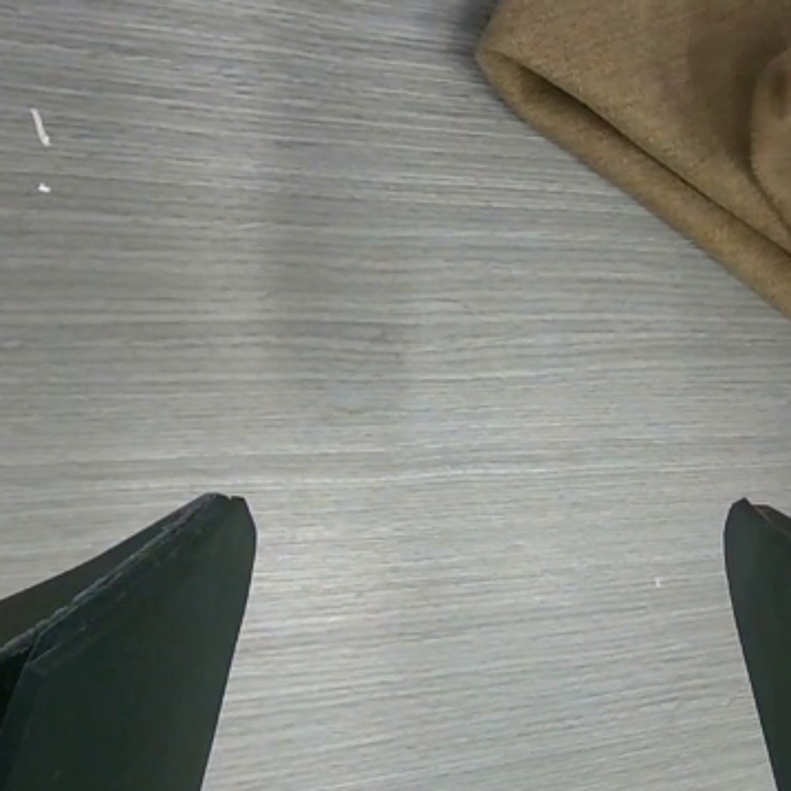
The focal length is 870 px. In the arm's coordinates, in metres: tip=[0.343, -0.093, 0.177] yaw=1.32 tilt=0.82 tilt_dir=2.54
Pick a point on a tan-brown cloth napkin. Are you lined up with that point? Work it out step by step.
Tan-brown cloth napkin: pixel (668, 16)
Spot straight below the gripper: (328, 407)
Error right in the image ≈ 0.121 m
Error up in the image ≈ 0.139 m
Image right, in the arm's axes = (cos(yaw), sin(yaw)) = (cos(1.32), sin(1.32)) = (0.248, 0.969)
Image up, in the arm's axes = (-sin(yaw), cos(yaw)) = (-0.969, 0.248)
Move = error right × image right + error up × image up = 0.121 × (0.248, 0.969) + 0.139 × (-0.969, 0.248) = (-0.105, 0.152) m
New position = tip + move = (0.343, -0.093) + (-0.105, 0.152) = (0.238, 0.059) m
Distance to move = √((-0.105)² + 0.152²) = 0.185 m
Lined up (within 0.02 m)? 0.185 ≥ 0.02, so no
